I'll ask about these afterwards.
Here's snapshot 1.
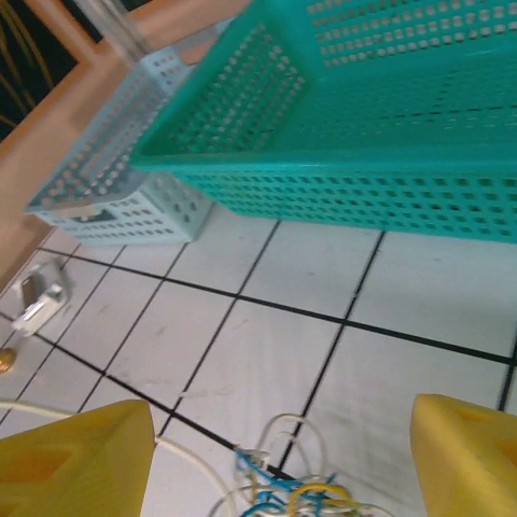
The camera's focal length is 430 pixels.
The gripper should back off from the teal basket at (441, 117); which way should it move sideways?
left
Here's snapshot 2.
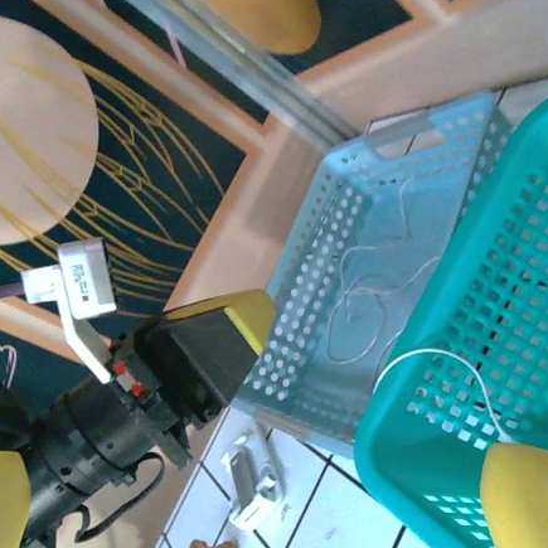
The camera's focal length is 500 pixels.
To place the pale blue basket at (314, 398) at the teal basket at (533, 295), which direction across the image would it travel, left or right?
right
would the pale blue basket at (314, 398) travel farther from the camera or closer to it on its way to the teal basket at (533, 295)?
closer
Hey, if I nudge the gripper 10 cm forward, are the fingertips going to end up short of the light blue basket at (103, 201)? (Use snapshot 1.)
Yep.
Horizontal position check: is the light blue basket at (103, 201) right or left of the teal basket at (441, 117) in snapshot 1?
left
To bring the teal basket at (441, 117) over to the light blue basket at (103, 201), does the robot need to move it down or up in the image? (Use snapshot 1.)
down
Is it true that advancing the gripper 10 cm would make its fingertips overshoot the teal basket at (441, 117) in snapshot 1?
Nope.
